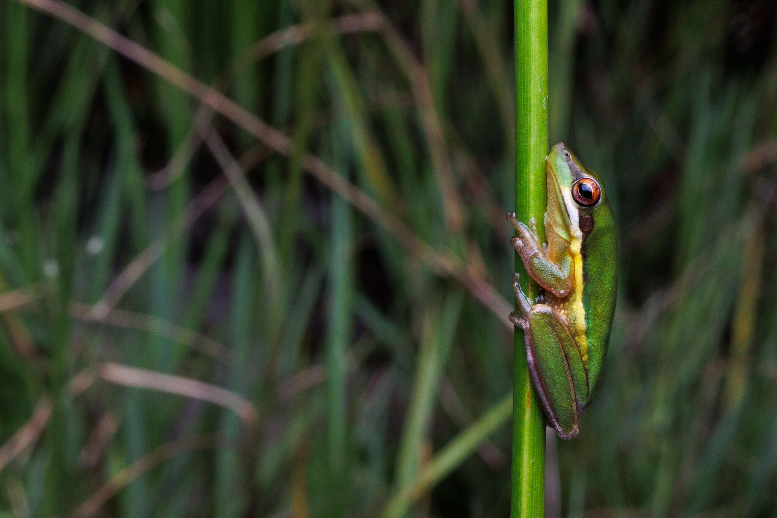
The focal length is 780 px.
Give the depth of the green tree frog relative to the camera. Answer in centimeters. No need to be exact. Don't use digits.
seven centimetres
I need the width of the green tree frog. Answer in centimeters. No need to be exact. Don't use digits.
one centimetre
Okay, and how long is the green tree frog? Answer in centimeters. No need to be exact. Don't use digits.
three centimetres
